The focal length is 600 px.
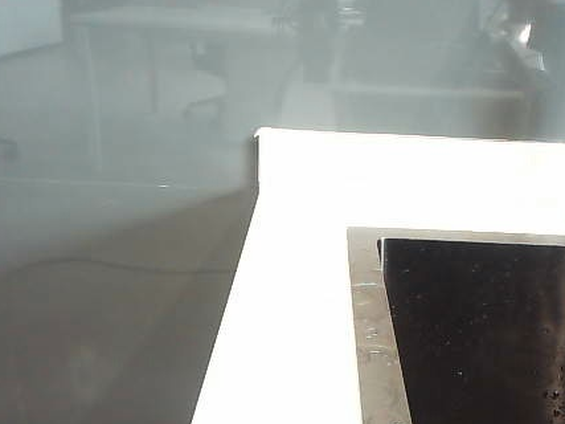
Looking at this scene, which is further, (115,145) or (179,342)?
(179,342)

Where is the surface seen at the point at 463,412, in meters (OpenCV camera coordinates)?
(0.165, 0.183, 0.535)

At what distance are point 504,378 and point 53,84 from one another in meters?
0.510

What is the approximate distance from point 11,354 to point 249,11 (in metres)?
0.477

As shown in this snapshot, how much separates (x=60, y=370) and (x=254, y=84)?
0.410 m

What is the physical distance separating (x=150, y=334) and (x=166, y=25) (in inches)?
13.51

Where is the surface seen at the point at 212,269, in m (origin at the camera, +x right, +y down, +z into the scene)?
(-0.077, 0.064, 0.676)

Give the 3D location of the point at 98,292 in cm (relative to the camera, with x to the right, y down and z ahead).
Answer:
(-20.4, 9.0, 69.2)

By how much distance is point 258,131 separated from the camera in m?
0.619

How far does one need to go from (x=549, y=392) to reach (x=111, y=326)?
18.63 inches

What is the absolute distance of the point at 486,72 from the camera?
23.12 inches

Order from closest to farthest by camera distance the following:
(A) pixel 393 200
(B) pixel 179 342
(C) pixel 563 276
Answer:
(C) pixel 563 276 → (A) pixel 393 200 → (B) pixel 179 342

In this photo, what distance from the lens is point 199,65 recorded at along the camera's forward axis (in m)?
0.600

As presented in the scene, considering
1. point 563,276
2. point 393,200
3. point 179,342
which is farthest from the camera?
point 179,342

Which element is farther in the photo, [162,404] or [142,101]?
[162,404]

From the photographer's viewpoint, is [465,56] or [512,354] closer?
[512,354]

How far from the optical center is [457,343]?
51.3 cm

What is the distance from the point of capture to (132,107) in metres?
0.618

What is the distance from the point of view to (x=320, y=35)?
23.01 inches

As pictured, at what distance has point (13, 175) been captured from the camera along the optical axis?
649 millimetres

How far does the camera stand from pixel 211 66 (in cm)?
60.0

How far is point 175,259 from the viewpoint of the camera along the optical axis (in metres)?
0.674

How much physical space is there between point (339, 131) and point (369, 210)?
0.107 meters
